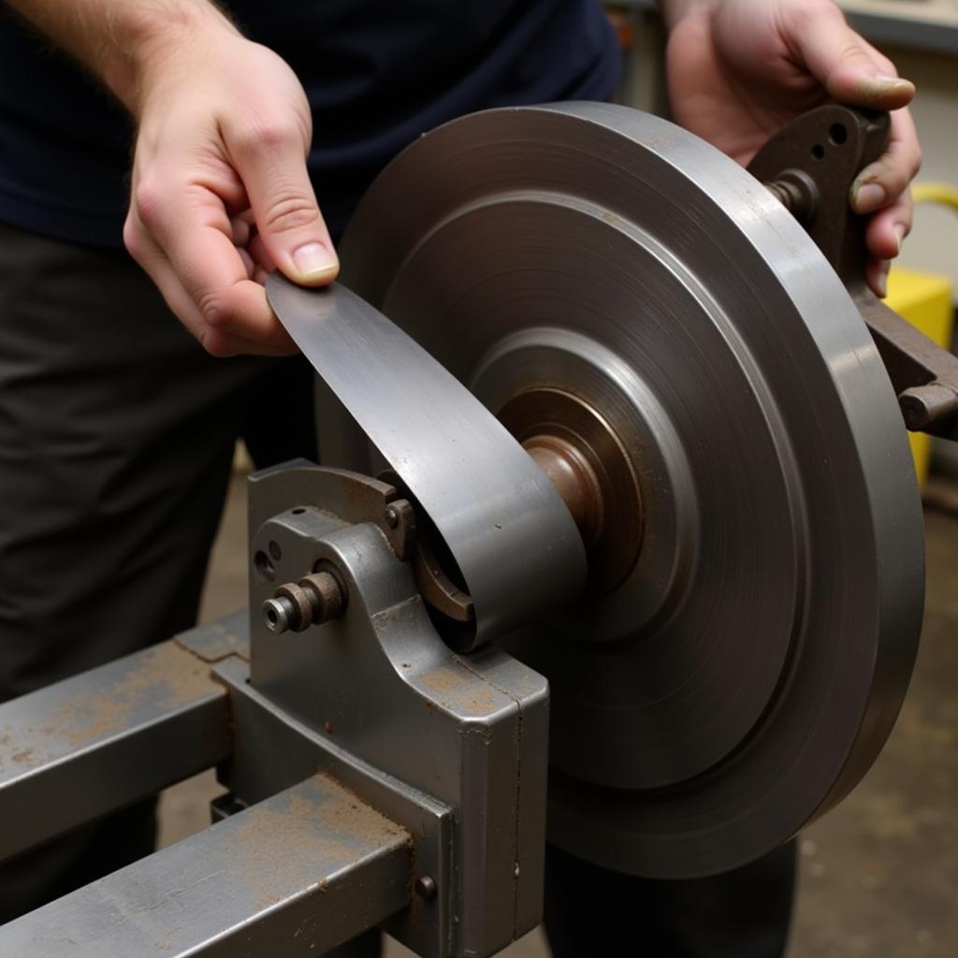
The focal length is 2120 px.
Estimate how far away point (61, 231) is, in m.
0.936
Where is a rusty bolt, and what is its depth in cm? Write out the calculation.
Pixel: (305, 603)
Endpoints: (264, 619), (342, 588)
Apparent span = sqrt((342 - 264)**2 + (619 - 588)**2) = 84 px
Physical span ~ 2.9 cm
Depth = focal length * physical span / apparent span = 2120 * 2.9 / 84 = 73.2 cm
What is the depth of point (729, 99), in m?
0.990
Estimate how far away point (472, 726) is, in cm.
70.0
